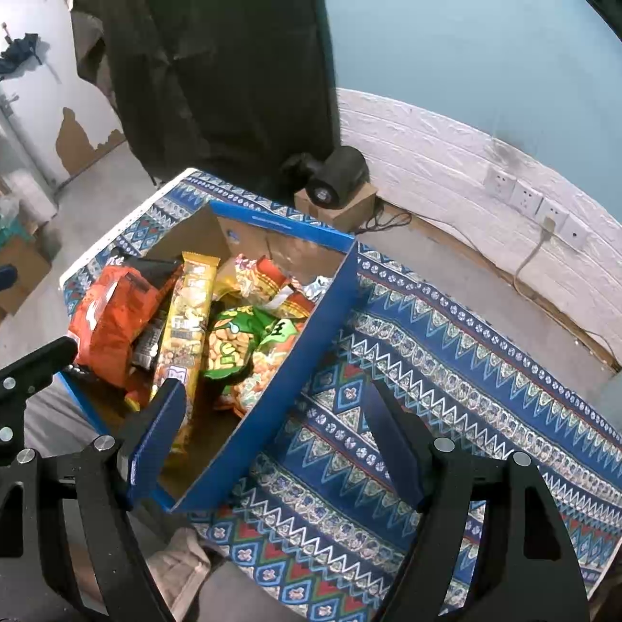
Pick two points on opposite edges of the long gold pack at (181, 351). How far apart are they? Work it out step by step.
Actual span ≈ 4.1 cm
Edges: (159, 348), (202, 355)
Span in the image = √((202 - 159)² + (355 - 348)²) = 44 px
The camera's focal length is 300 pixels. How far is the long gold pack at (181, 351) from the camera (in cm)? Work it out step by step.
Distance from the camera = focal length · actual span / span in the image = 300 · 4.1 / 44 = 28.0 cm
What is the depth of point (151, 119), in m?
0.568
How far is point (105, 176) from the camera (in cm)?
165.3
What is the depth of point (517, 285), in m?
0.688
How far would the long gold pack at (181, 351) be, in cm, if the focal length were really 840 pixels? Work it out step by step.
Distance from the camera = focal length · actual span / span in the image = 840 · 4.1 / 44 = 78.3 cm
